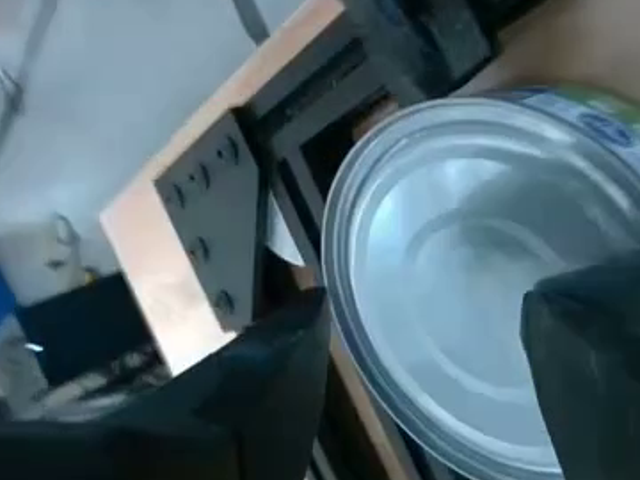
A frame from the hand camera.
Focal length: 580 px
### How far are the gripper fingertips from the grey-lidded tin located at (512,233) in metres? Answer in JSON.
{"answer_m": 0.023}

